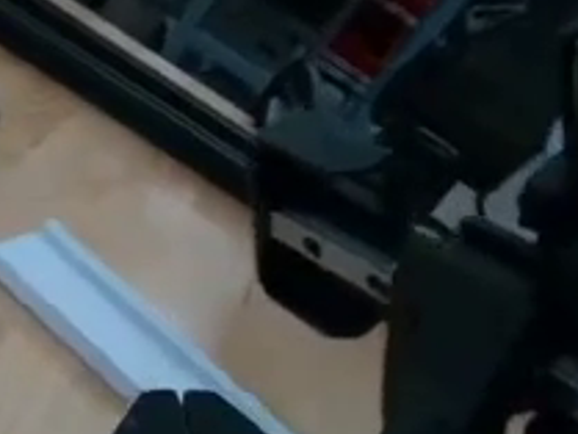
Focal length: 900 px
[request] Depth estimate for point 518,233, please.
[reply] 20.1 centimetres
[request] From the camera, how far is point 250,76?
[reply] 304.4 centimetres
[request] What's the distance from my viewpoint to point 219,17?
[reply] 315.2 centimetres
